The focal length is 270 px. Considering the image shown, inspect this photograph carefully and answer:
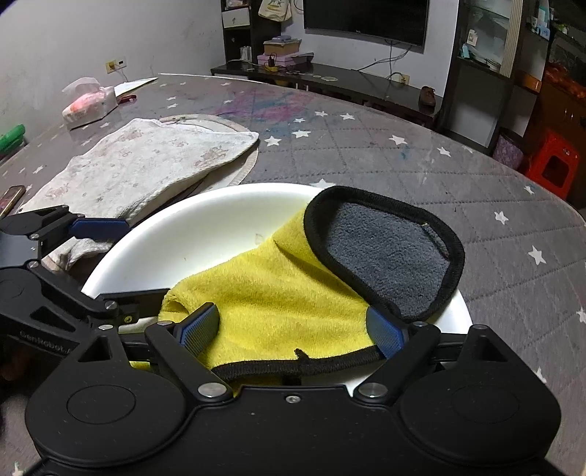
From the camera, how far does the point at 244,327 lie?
0.129 metres

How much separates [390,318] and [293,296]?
0.166ft

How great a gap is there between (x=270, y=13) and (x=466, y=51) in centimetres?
165.5

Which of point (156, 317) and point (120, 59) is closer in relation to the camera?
point (156, 317)

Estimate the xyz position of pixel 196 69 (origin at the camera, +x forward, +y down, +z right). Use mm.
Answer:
(2026, -1591, -889)

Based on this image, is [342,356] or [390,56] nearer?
[342,356]

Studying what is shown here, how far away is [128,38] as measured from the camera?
135.1 cm

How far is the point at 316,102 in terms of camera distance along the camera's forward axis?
41.5cm

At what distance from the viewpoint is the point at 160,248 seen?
173mm

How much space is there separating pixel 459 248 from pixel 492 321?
0.092 meters

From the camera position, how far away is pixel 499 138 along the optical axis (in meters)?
1.281

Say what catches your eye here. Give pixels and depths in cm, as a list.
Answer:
- tissue pack (90,104): 42.1 cm

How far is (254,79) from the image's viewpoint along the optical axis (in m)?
1.986

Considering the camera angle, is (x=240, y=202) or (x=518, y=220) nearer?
(x=240, y=202)

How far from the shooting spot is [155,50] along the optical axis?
161.1cm

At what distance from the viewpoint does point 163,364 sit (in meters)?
0.067

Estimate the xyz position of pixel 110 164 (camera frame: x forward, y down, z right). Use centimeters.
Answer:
(31.5, -11.2, -26.1)

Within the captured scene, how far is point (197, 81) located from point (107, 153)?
0.341 meters
